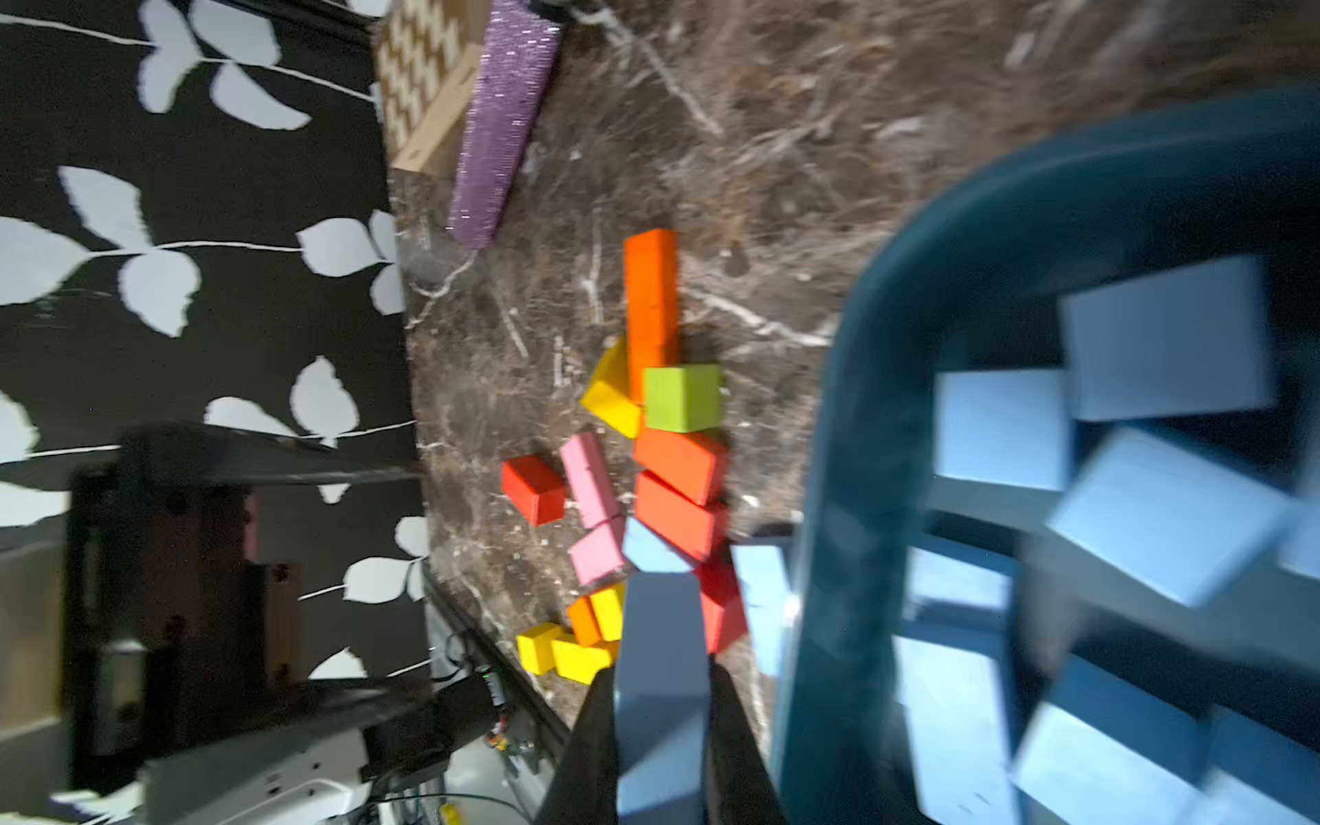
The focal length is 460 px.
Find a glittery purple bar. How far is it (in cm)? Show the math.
Location: (500, 121)
Endpoints: (468, 113), (530, 131)
Size in the image = √((530 − 468)² + (131 − 113)²) = 65 px
Real size ≈ 4.4 cm
Depth = focal length × real size ÷ size in the image = 460 × 4.4 ÷ 65 = 31.1 cm
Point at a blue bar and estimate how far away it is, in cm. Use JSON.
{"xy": [661, 643], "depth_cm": 8.1}
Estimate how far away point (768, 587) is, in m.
0.221
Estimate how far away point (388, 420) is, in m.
0.701
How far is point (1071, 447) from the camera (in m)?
0.122
